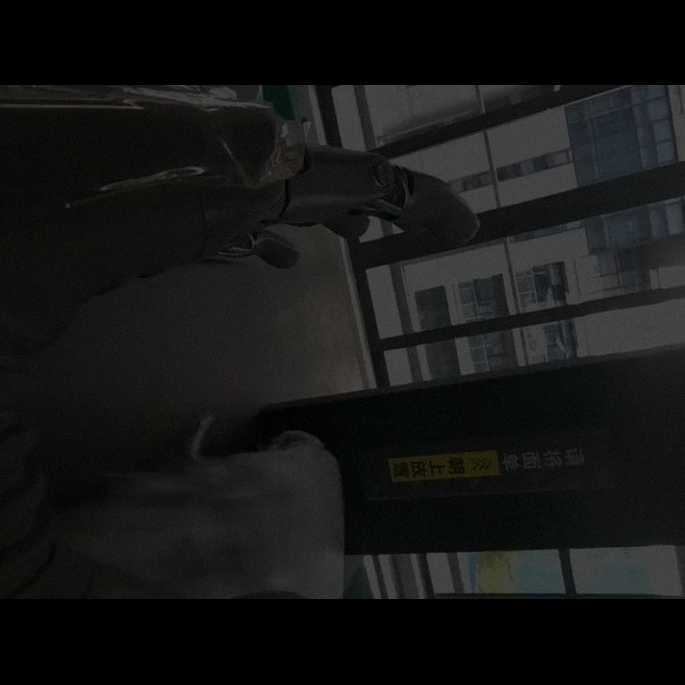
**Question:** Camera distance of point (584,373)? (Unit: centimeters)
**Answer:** Estimated at 34.3 centimetres.

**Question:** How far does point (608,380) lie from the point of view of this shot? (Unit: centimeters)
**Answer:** It's about 33.6 centimetres away.

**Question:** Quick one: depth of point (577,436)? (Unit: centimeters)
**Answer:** Looks like 34.6 centimetres.

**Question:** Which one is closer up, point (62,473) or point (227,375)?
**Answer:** Closer: point (62,473)

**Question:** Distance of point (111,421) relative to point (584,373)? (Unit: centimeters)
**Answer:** Close to 34.0 centimetres.

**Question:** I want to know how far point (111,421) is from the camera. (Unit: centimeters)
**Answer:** It's roughly 30.5 centimetres from the lens.

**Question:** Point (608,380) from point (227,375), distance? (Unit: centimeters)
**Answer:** Close to 32.3 centimetres.

